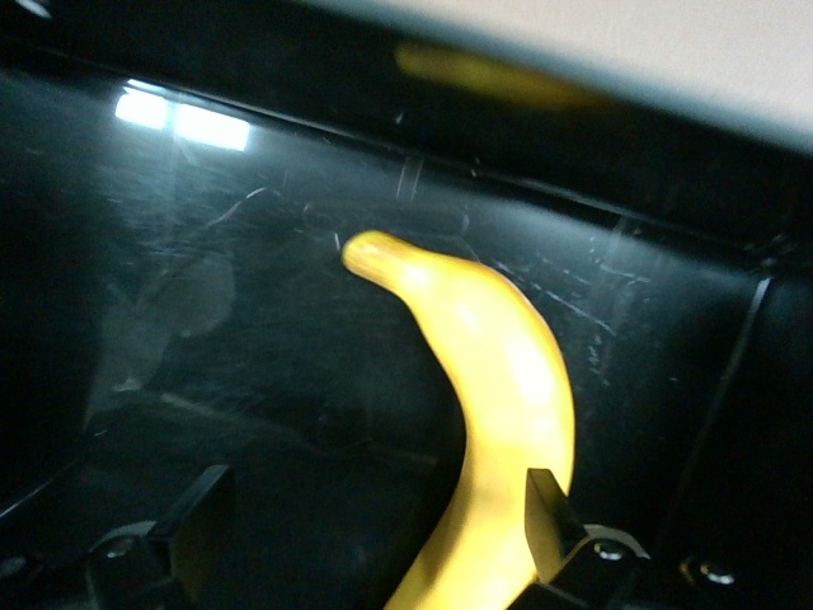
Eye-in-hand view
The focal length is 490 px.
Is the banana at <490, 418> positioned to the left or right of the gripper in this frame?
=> Right, that's it.
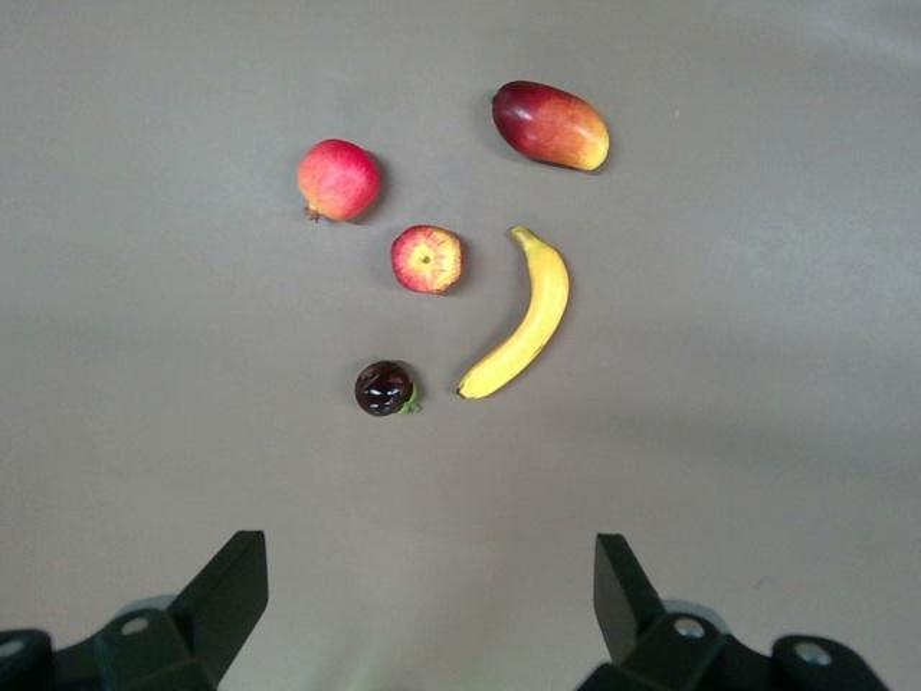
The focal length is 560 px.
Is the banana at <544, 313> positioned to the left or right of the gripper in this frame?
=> Right, that's it.
